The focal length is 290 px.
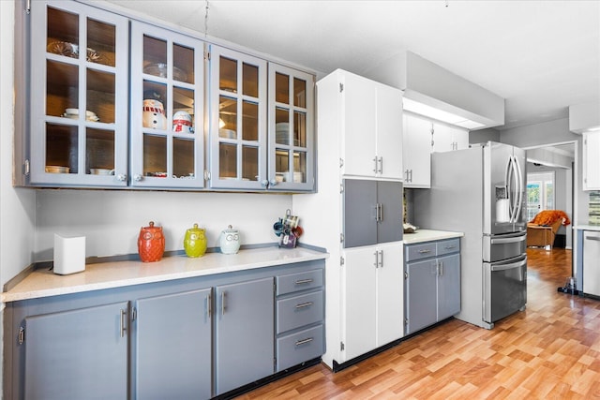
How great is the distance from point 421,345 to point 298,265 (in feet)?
4.80

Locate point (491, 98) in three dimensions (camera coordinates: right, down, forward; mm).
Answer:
(2357, -1245, 3529)

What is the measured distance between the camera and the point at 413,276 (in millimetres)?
2629

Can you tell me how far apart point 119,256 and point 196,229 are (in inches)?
20.0

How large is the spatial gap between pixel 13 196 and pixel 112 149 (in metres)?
0.48

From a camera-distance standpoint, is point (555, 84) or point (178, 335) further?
point (555, 84)

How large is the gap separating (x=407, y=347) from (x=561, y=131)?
4.28 metres

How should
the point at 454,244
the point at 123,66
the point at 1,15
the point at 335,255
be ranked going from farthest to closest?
the point at 454,244
the point at 335,255
the point at 123,66
the point at 1,15

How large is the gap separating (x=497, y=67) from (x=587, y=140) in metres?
2.32

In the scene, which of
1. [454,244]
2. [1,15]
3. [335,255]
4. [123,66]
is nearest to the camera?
[1,15]

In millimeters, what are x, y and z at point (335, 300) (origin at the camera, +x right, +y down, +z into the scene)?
(267, 761, 2178)

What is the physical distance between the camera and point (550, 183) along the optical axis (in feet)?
27.7

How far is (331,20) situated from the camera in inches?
83.8

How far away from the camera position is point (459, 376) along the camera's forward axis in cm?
212

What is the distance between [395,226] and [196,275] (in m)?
1.66

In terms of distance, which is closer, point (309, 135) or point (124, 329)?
point (124, 329)

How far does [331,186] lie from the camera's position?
2238mm

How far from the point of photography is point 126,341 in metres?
1.50

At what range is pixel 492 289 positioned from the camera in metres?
2.88

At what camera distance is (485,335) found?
2.75 metres

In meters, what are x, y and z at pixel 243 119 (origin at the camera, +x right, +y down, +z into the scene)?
(-0.41, -0.59, 2.09)

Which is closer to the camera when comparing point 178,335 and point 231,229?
point 178,335

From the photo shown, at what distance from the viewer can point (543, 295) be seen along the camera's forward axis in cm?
389
